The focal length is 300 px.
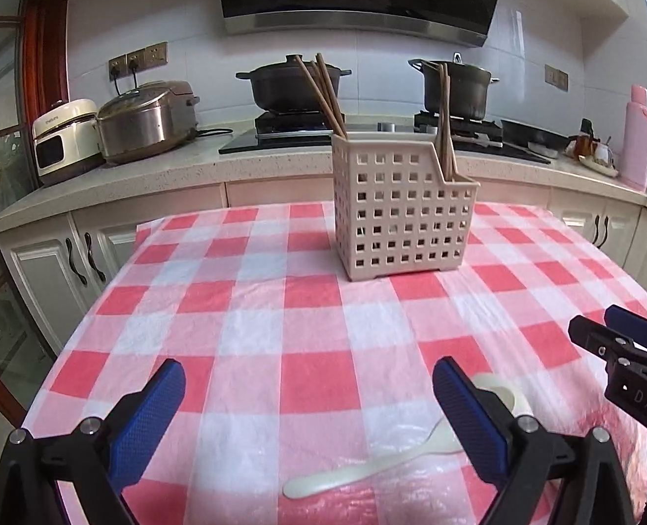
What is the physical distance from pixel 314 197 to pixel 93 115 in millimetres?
799

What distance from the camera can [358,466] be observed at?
0.15 meters

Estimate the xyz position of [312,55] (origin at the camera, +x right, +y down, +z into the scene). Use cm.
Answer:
(-3.1, -72.9, 89.1)

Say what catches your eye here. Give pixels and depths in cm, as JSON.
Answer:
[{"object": "counter", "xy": [123, 175], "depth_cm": 50.9}, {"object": "rice cooker", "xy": [146, 118], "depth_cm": 61.2}, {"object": "white spoon", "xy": [375, 465], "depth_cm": 15.3}, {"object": "beige slotted basket", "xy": [402, 214], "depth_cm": 29.4}, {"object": "red-and-white checked cloth", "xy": [311, 327], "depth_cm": 26.6}]

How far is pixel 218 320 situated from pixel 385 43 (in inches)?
43.12

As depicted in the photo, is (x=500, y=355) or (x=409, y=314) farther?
(x=409, y=314)

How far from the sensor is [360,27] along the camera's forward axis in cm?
78.8

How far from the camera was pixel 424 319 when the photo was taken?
271 mm

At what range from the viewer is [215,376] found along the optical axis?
8.53 inches

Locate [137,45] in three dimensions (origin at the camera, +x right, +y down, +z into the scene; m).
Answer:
(-0.678, -0.835, 0.760)

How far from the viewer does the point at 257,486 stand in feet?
0.47

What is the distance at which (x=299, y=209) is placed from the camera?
52.3cm

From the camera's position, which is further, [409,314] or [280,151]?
[280,151]

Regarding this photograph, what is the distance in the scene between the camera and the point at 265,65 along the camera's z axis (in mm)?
892

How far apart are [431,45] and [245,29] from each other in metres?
0.67

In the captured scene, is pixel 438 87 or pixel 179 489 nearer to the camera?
pixel 179 489

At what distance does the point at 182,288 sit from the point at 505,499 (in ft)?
1.14

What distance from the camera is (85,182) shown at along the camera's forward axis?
54.6cm
